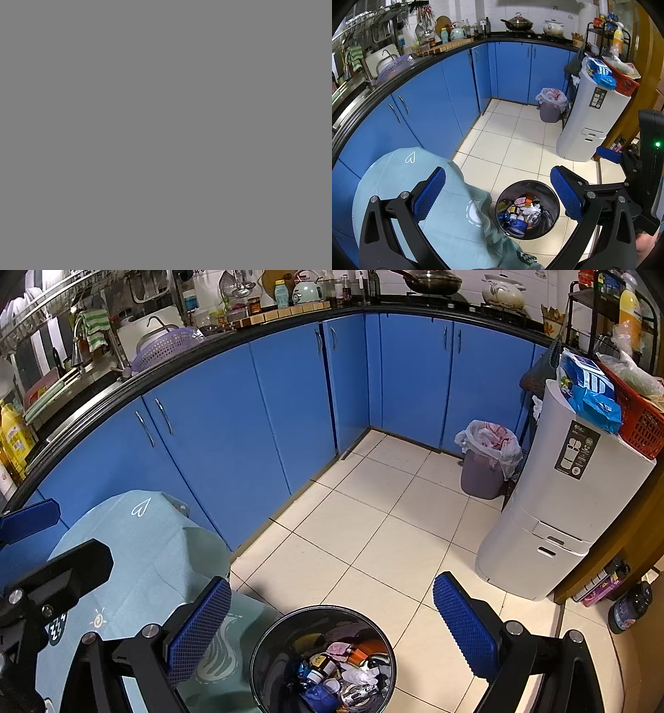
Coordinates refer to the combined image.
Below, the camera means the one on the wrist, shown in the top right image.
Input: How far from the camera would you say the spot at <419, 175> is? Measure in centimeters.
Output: 30.8
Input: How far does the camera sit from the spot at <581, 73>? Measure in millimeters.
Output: 570
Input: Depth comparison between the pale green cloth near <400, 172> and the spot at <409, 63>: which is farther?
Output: spot at <409, 63>
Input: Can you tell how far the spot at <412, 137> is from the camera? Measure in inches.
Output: 23.1
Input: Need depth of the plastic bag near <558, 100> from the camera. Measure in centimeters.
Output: 112.5
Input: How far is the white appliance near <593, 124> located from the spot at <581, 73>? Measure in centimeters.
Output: 33.8
